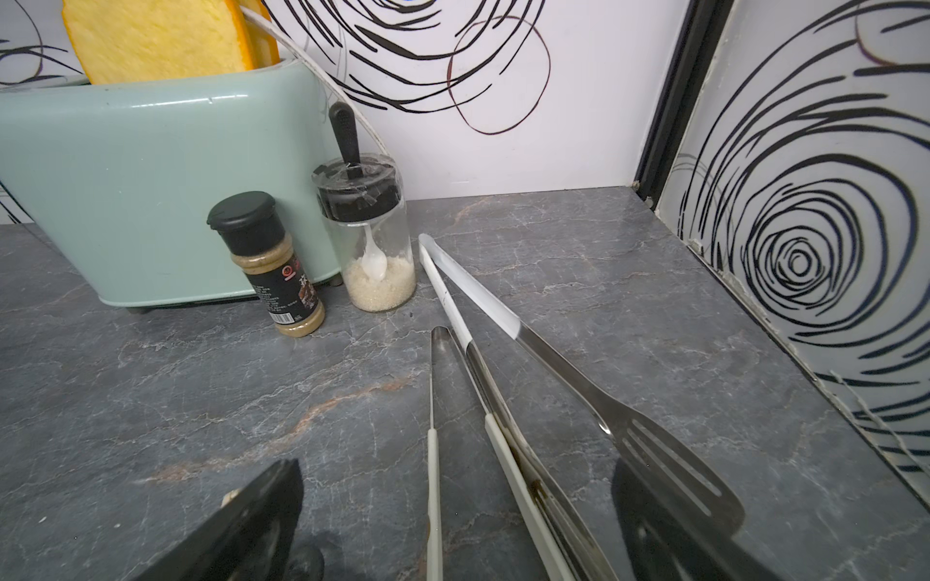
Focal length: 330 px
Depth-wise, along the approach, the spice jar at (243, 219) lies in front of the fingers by 5.4 in.
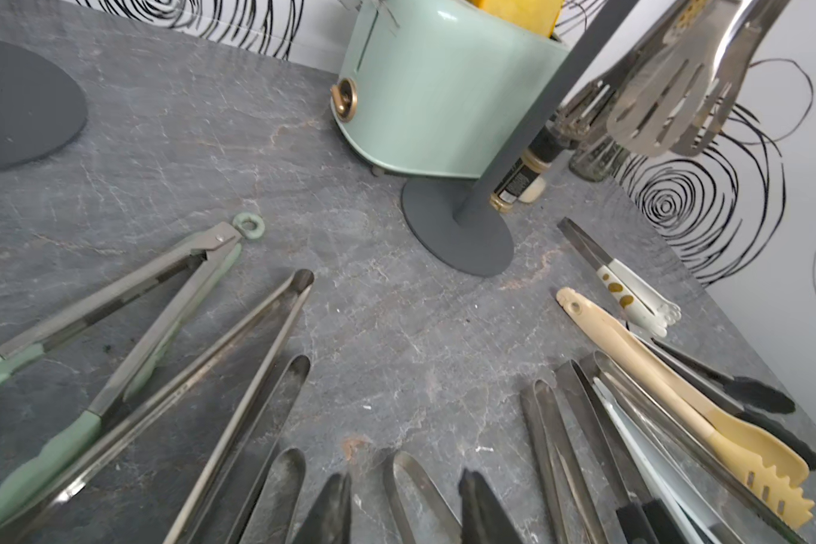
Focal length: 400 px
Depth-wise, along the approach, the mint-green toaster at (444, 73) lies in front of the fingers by 12.7 in.
